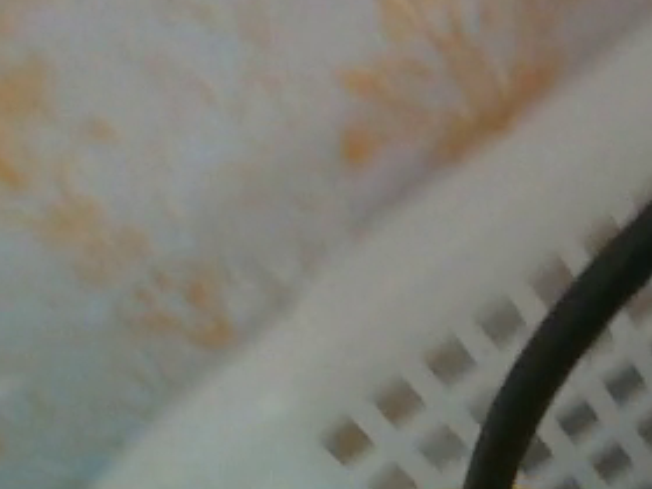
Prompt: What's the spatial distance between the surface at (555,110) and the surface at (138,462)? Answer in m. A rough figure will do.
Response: 0.08 metres.

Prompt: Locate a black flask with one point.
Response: No black flask in this image.

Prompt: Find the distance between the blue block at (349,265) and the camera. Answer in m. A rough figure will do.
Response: Blue block not visible.

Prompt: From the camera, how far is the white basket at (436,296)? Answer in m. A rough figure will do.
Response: 0.14 metres.

